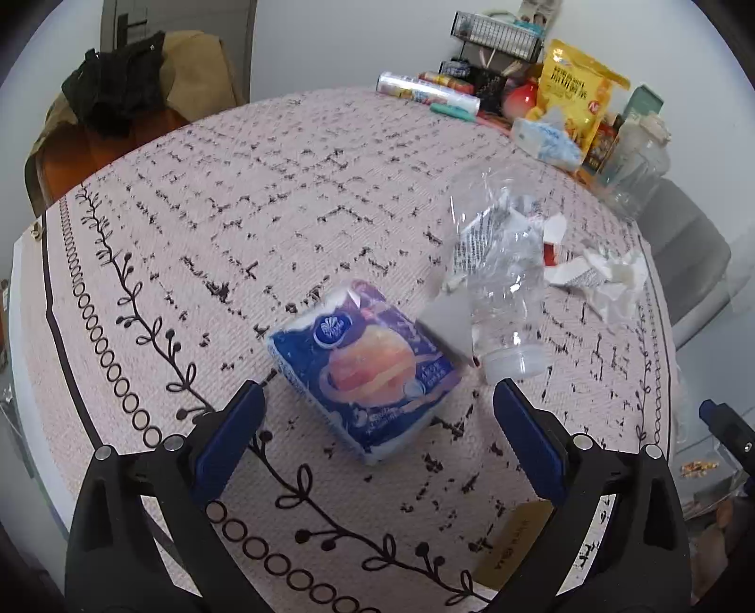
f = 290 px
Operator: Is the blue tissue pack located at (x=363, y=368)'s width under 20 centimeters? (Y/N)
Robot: Y
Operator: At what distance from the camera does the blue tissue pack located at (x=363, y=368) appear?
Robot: 0.115 meters
